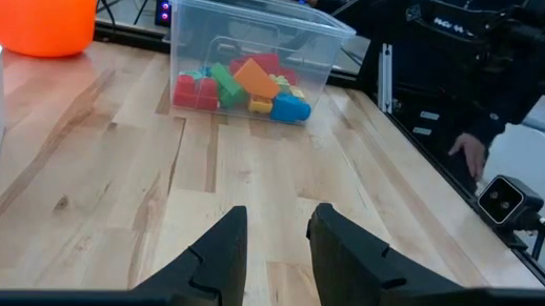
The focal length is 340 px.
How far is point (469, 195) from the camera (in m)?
0.438
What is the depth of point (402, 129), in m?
0.599
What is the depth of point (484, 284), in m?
0.307
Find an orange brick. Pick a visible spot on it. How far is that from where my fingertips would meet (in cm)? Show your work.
Where the fingertips would meet: at (278, 218), depth ≈ 11.0 cm
Orange brick: at (251, 77), depth ≈ 47.1 cm
Forward = object depth − fingertip depth = 47.1 − 11.0 = 36.1 cm
Right of the fingertips ≈ -0.3 cm
Down from the fingertips ≈ -13.2 cm
Total distance = √(forward² + right² + down²) = √(36.1² + (-0.3)² + (-13.2)²) = 38.4 cm
